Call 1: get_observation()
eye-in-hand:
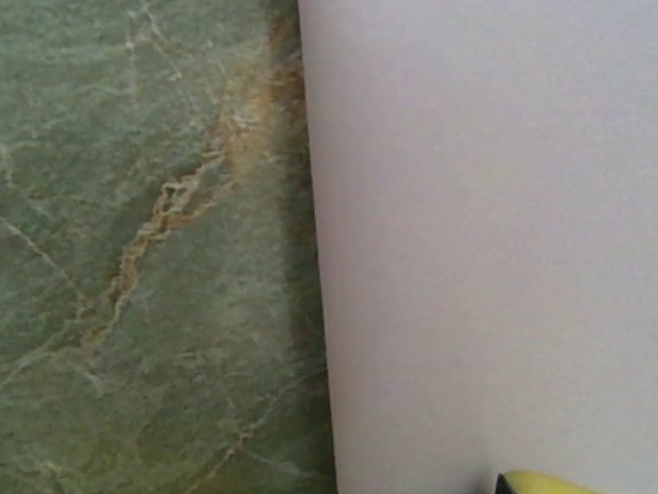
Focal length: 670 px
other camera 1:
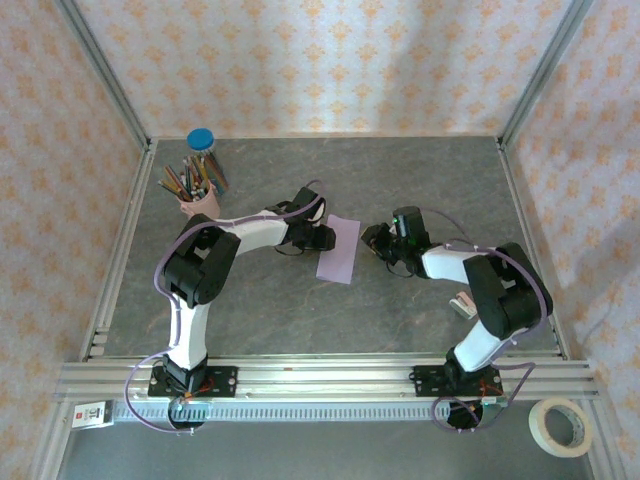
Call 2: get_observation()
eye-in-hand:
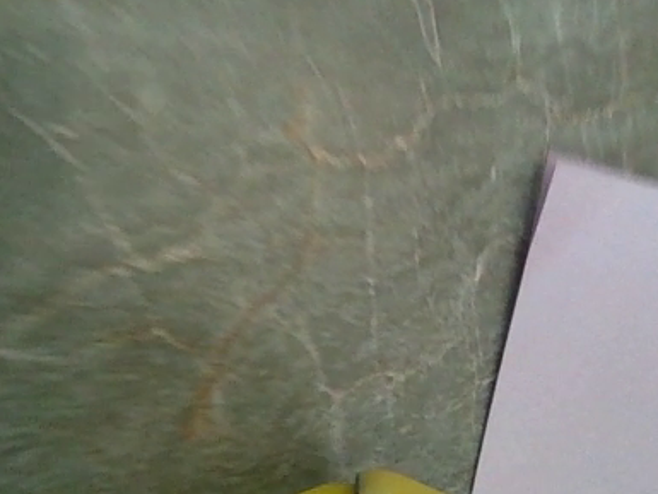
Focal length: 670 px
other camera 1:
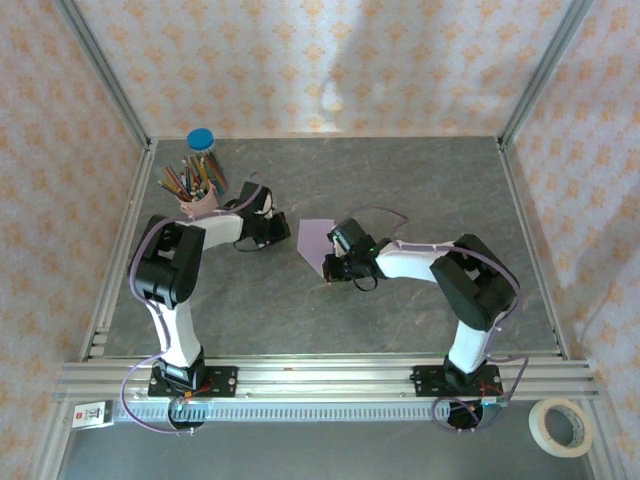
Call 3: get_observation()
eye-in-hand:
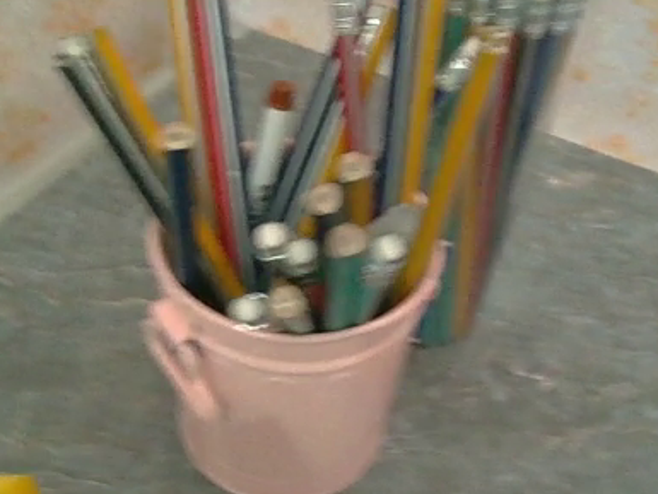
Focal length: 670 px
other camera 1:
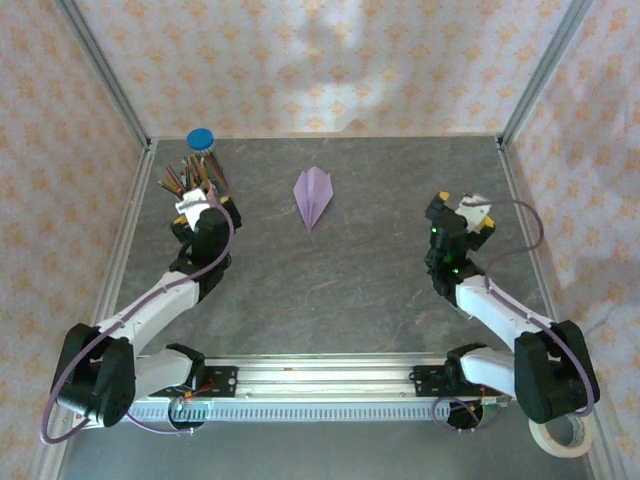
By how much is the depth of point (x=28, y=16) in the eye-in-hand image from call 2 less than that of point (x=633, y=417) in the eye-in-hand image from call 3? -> 250 millimeters
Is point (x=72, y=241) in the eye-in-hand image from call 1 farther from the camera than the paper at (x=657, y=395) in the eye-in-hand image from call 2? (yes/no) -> no
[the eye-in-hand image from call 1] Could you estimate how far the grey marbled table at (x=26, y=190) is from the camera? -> 79 millimeters
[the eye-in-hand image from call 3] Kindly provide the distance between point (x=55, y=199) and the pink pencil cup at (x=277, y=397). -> 234 millimeters
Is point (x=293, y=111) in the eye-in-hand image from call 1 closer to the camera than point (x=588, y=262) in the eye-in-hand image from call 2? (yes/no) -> yes
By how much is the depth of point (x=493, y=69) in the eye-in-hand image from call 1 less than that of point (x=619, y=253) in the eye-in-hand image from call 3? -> 305 millimeters
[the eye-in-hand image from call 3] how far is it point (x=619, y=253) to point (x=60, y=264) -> 320 millimeters
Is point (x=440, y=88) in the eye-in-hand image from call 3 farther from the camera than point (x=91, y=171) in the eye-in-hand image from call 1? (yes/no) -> yes
